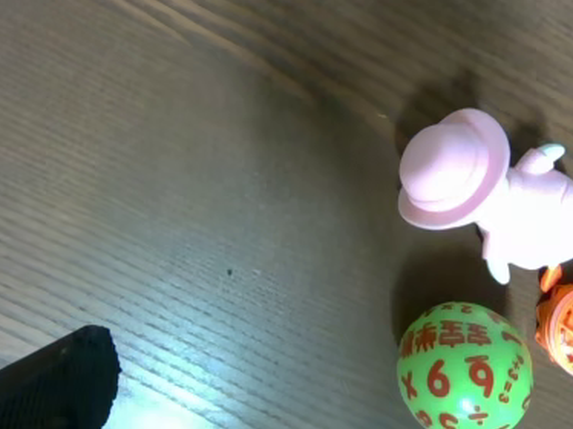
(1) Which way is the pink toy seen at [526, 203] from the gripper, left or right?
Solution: Right.
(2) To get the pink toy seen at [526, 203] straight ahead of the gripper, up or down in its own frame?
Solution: The gripper should go down.
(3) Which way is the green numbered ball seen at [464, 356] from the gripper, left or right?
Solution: Right.
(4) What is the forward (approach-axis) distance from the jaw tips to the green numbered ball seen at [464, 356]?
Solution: 0.094m.
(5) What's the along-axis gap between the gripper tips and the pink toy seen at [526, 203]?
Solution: Close to 0.149m.
